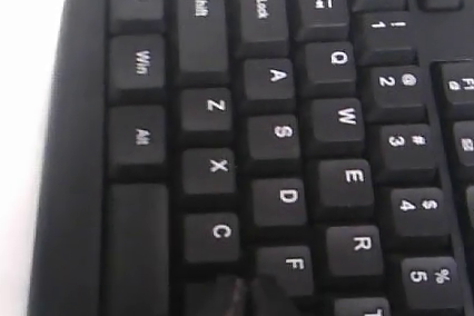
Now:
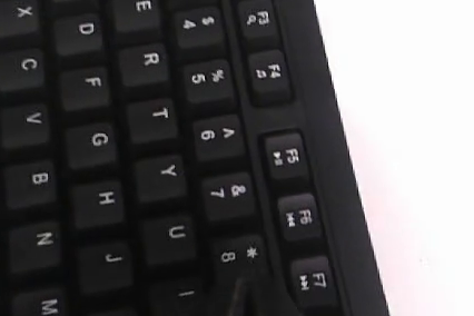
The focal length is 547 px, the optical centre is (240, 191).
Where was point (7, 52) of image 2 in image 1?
[195, 213]
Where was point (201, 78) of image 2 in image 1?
[422, 278]
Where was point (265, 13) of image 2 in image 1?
out of view
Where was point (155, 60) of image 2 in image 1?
[367, 247]
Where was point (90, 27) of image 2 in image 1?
[293, 196]
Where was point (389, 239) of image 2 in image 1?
out of view
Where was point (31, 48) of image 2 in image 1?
[223, 211]
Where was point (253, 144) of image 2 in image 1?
out of view
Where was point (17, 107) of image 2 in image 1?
[203, 284]
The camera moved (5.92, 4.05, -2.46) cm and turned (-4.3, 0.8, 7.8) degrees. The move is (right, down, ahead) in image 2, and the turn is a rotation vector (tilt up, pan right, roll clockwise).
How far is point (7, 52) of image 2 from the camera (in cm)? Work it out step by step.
Same point in image 1: (195, 213)
Lens distortion: small
Without the rotation = (195, 213) rotated by (4.3, -0.8, -7.8) degrees = (188, 178)
Parallax in x = 188 - 7 = 181 px
Pixels from centre = 188 - 240 = -52 px
Depth = (focal length * move right - pixels from centre * move ahead) / parallax = (547 * 5.92 - (-52) * (-2.46)) / 181 = (3238.24 - 127.92) / 181 = 3110.32 / 181 = 17.2 cm
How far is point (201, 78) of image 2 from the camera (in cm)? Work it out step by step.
Same point in image 1: (422, 278)
Lens distortion: small
Without the rotation = (422, 278) rotated by (4.3, -0.8, -7.8) degrees = (419, 212)
Parallax in x = 419 - 201 = 218 px
Pixels from centre = 419 - 240 = 179 px
Depth = (focal length * move right - pixels from centre * move ahead) / parallax = (547 * 5.92 - 179 * (-2.46)) / 218 = (3238.24 - (-440.34)) / 218 = 3678.58 / 218 = 16.9 cm
